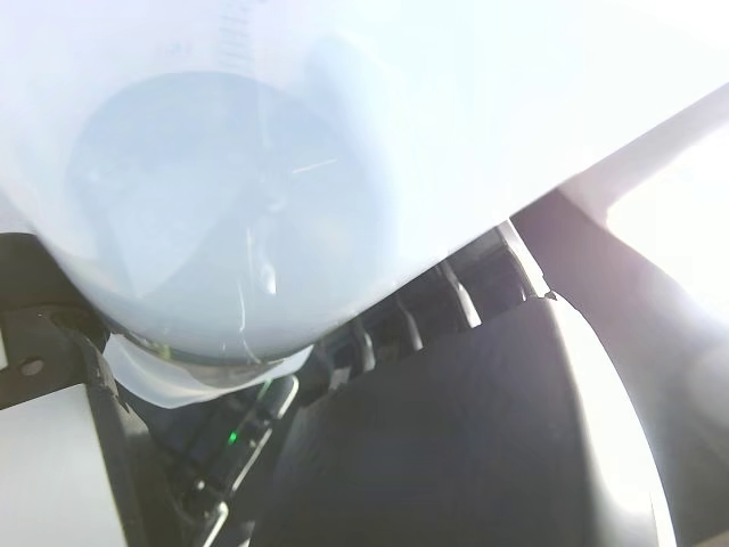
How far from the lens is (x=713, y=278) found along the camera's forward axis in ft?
1.42

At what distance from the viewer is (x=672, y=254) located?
1.404ft

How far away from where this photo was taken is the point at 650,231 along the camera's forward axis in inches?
16.45
